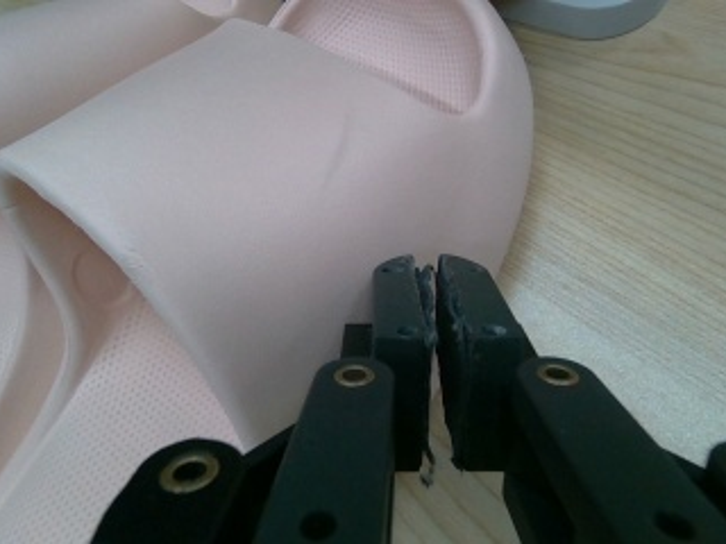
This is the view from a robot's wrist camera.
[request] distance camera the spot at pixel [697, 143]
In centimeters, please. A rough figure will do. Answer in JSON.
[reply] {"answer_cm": 14}
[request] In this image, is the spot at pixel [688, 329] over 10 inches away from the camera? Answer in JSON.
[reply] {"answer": false}
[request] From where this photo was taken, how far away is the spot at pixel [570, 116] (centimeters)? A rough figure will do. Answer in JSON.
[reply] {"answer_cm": 15}
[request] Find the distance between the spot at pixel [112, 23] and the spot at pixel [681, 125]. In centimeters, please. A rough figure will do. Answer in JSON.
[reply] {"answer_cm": 18}
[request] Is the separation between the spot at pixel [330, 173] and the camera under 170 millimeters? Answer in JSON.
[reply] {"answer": true}
